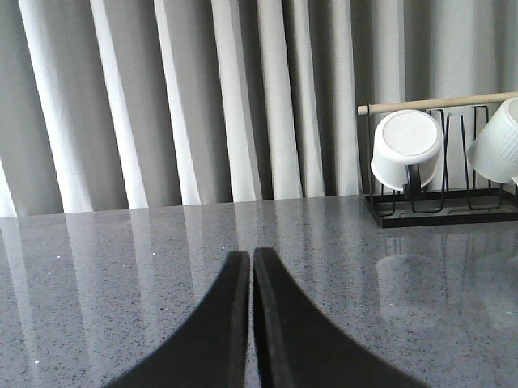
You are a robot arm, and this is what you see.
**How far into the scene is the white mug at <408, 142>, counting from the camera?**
21.4in.

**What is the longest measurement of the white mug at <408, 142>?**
4.7in.

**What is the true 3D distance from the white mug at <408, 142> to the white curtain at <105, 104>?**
24.4in.

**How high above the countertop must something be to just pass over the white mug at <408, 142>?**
6.5in.

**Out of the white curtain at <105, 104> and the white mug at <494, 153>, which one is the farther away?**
The white curtain.

